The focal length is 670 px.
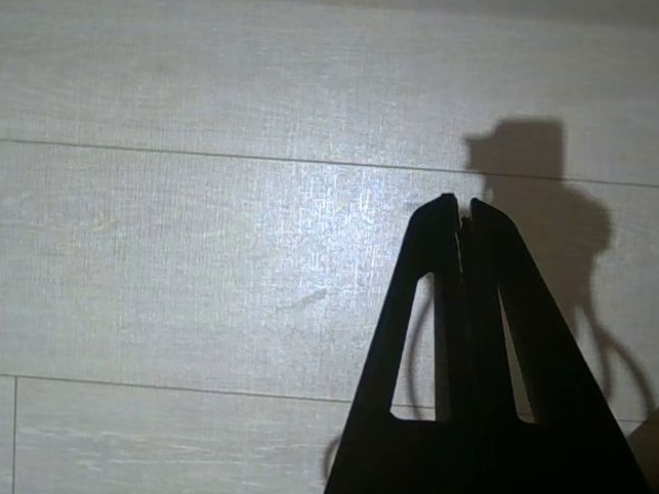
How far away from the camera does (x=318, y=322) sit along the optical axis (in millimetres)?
563

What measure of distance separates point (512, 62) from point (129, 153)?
1.058 ft

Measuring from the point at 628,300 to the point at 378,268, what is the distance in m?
0.210

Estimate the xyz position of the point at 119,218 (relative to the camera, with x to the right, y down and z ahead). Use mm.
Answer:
(-172, -24, 577)

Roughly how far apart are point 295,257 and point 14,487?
1.052 feet

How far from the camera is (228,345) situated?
22.60 inches

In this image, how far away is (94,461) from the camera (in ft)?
1.962

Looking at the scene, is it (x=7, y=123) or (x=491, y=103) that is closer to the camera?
(x=491, y=103)

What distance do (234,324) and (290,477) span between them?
14.0 cm

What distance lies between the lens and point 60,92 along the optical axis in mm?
574

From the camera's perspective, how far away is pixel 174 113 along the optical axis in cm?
56.3

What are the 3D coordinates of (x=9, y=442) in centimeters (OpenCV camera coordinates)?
(-27.4, 16.9, 60.7)

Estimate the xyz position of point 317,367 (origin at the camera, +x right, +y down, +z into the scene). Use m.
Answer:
(-0.008, 0.101, 0.566)

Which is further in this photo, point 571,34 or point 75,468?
point 75,468

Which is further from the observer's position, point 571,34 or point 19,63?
point 19,63

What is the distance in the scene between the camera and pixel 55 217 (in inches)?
22.98

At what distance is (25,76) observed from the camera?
57.6cm

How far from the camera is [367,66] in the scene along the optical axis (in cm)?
54.1

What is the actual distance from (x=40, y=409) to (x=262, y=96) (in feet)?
1.080

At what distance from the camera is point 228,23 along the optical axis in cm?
55.1

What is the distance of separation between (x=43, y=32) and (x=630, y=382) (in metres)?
0.565
